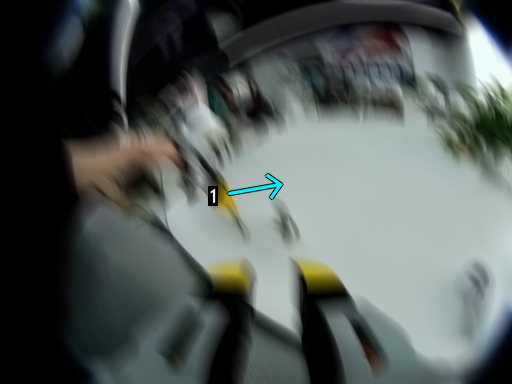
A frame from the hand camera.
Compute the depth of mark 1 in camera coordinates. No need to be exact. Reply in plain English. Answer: It's roughly 19 inches from the lens.
